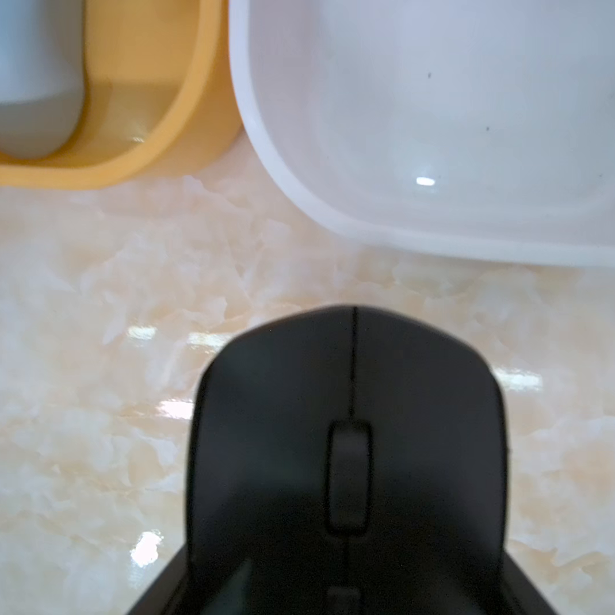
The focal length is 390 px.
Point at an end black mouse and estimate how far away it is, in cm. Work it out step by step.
Location: (347, 456)
Endpoints: (187, 498), (506, 498)
Span in the image = 506 - 187 = 319 px
Physical span ≈ 5.4 cm
Depth = focal length * physical span / span in the image = 390 * 5.4 / 319 = 6.6 cm
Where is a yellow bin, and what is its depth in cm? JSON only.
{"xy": [182, 92], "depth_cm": 10.6}
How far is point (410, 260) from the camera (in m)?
0.175
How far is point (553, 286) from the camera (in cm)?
17.1
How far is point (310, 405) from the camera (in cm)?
6.3
